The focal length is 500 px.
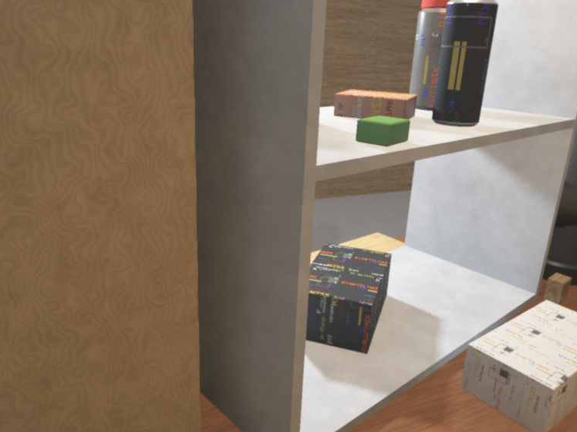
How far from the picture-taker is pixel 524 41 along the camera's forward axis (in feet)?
2.32

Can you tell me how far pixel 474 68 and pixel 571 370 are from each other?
32.9 centimetres

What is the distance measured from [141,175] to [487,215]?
0.62 m

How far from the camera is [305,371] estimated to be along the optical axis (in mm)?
562

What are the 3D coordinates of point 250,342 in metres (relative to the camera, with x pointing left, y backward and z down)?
(0.034, -0.445, 0.112)

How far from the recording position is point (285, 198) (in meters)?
0.37

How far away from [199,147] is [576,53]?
531mm

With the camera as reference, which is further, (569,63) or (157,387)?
(569,63)

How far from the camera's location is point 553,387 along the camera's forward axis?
19.04 inches

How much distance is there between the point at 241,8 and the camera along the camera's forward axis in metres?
0.37

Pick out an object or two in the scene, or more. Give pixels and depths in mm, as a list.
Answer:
- box (347,296): 592 mm
- block (557,288): 761 mm

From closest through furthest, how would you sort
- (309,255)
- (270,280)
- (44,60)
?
1. (44,60)
2. (309,255)
3. (270,280)

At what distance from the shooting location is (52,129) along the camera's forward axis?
1.004ft

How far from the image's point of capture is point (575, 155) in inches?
31.85

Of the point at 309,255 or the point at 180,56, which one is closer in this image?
the point at 180,56

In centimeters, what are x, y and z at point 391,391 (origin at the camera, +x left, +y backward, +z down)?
(-11.0, -53.6, 18.7)

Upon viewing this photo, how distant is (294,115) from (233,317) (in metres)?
0.20

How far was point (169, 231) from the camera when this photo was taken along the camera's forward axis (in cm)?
36.5
